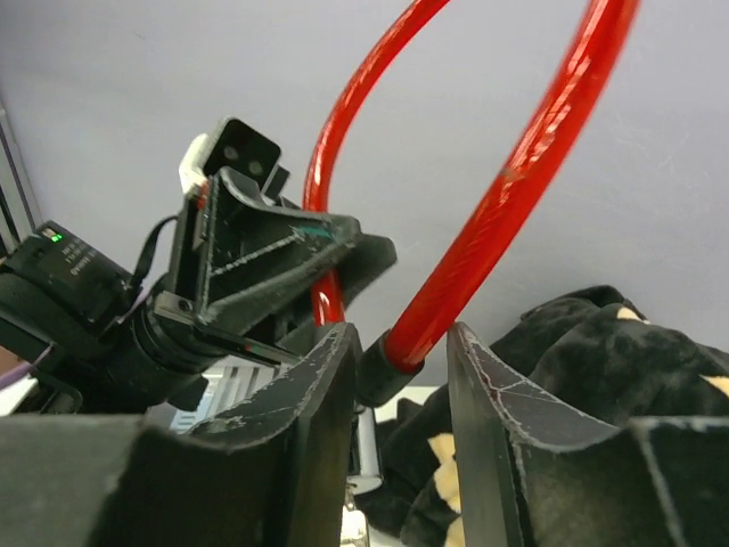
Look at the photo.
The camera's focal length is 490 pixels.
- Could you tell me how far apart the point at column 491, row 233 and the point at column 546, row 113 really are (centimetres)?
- ~3.3 cm
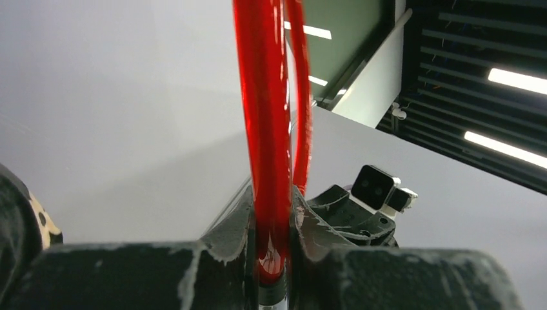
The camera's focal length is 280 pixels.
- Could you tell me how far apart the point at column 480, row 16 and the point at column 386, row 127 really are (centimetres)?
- ~146.0 cm
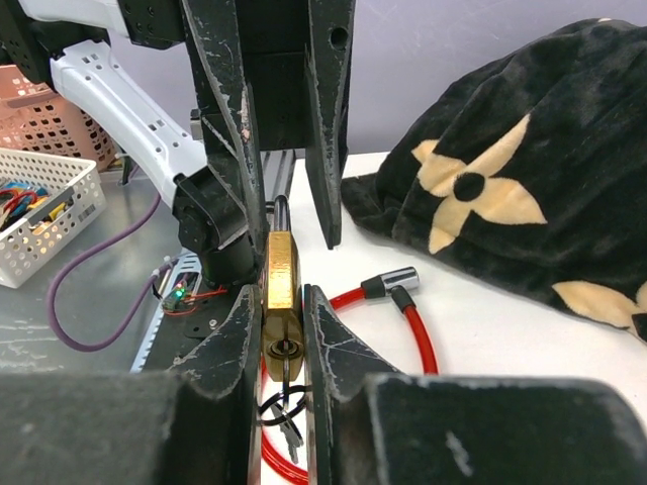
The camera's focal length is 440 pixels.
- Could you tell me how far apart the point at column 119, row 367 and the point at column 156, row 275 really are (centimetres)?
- ~13.1 cm
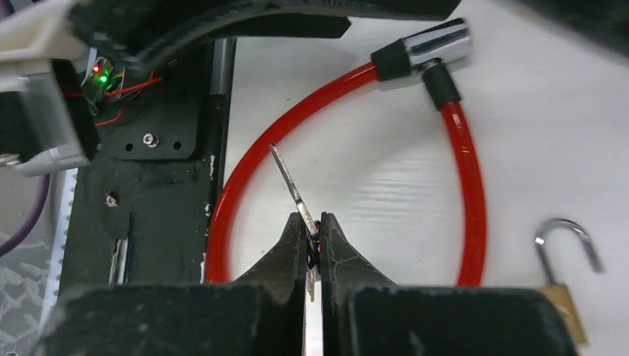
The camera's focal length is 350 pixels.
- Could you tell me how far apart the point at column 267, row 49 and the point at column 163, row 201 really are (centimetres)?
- ~13.6 cm
